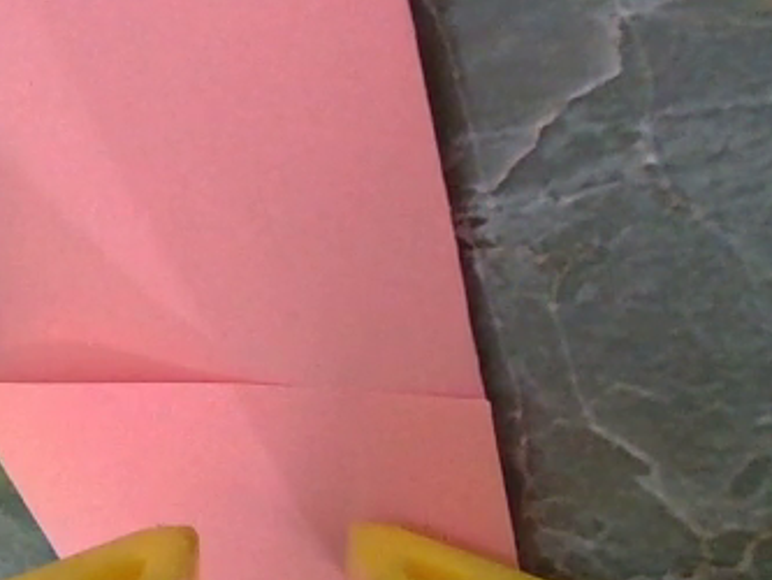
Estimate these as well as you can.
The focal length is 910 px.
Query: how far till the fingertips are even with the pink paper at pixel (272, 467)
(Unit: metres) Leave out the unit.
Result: 0.012
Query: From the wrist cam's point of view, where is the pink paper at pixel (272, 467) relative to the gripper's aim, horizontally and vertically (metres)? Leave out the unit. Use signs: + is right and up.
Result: [-0.001, +0.003]
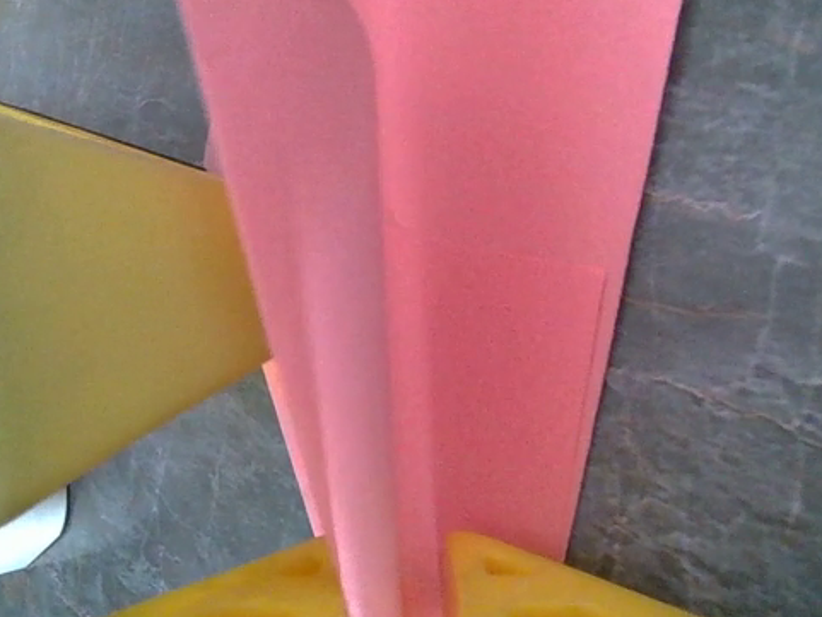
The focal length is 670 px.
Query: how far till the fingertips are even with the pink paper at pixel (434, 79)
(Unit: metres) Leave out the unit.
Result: 0.037
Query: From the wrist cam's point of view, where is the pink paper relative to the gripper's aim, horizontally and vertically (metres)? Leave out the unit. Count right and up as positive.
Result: [+0.005, +0.060]
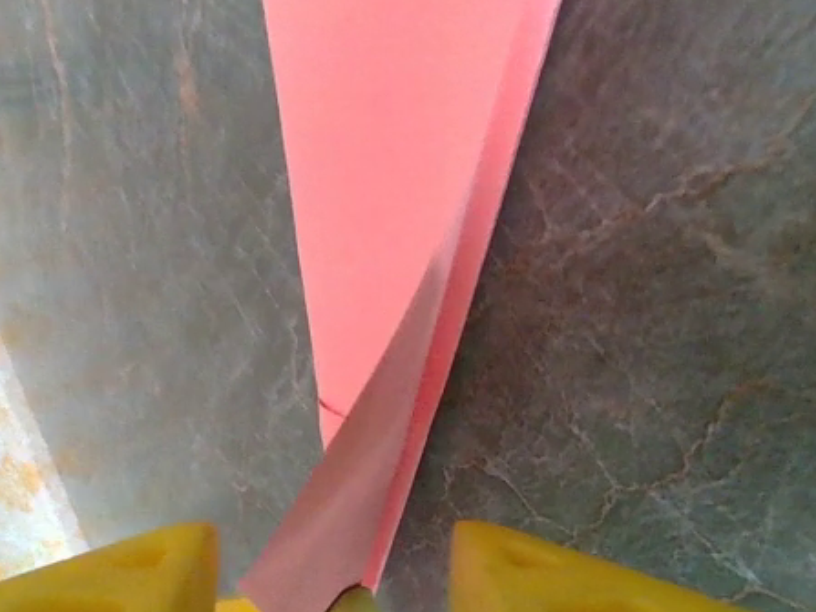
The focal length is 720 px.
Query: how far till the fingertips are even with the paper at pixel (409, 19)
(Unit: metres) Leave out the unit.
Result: 0.060
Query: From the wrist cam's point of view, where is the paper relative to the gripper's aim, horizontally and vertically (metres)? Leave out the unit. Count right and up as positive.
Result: [+0.012, +0.060]
